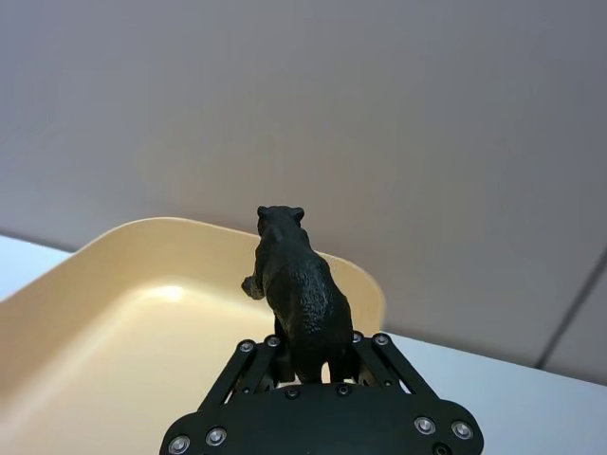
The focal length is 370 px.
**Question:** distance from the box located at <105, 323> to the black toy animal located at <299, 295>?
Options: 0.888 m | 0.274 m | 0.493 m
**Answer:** 0.274 m

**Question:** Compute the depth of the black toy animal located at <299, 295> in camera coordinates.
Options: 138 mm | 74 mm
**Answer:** 138 mm

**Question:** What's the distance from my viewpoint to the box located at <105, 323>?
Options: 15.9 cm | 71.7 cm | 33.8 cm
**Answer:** 33.8 cm

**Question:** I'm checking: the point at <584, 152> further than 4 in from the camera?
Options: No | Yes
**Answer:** Yes

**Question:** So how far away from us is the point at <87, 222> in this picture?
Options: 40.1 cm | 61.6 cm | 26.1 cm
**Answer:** 40.1 cm

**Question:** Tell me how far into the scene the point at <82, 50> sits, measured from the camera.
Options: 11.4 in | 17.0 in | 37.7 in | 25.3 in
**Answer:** 11.4 in

